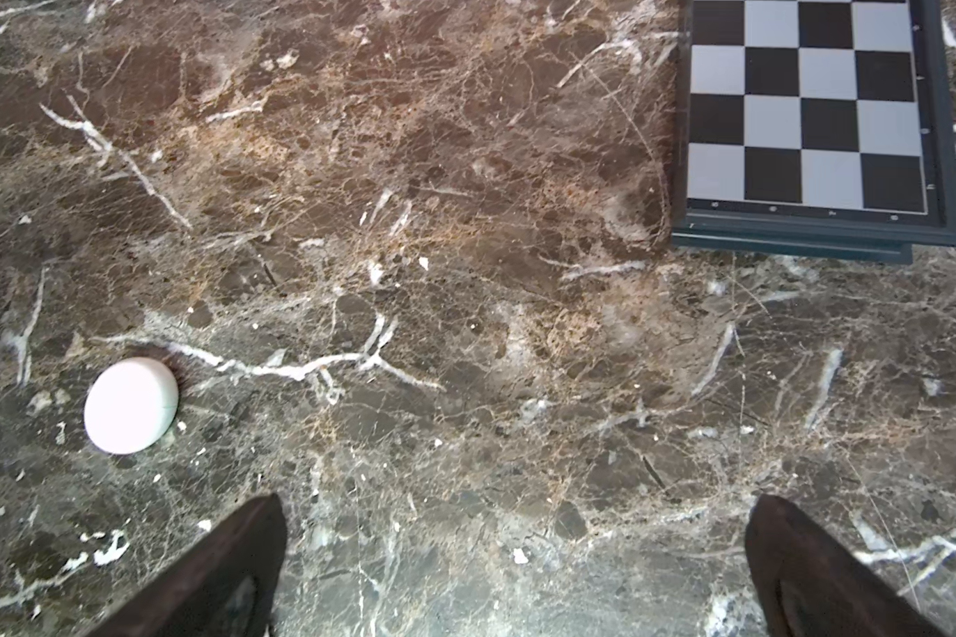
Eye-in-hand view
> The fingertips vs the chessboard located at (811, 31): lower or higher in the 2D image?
Lower.
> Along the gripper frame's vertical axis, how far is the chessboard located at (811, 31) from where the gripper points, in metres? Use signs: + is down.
-0.07
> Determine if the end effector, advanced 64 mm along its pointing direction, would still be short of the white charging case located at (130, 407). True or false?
True.
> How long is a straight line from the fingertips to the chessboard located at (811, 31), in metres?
0.28
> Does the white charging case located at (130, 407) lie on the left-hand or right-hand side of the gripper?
left
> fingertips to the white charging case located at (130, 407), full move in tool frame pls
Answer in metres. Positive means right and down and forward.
-0.21, 0.10, 0.14
